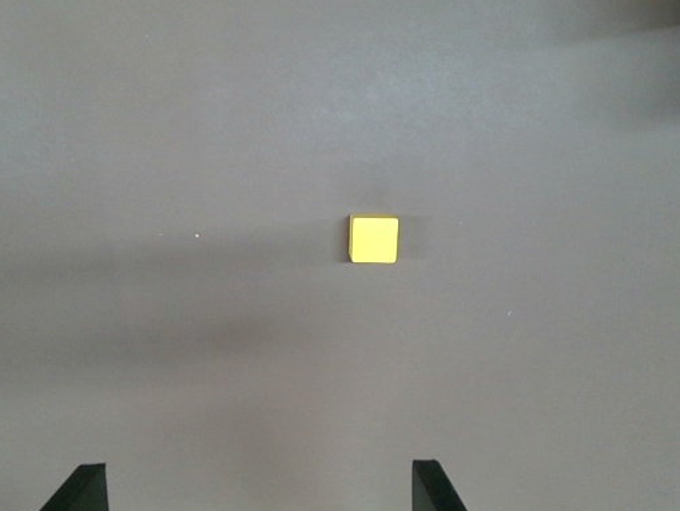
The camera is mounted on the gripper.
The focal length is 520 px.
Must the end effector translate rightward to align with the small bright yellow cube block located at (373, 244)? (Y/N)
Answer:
Y.
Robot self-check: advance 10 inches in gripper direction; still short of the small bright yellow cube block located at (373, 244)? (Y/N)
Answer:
Y.
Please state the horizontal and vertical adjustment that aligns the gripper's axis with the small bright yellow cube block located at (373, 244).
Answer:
4.0 inches to the right and 2.2 inches up.
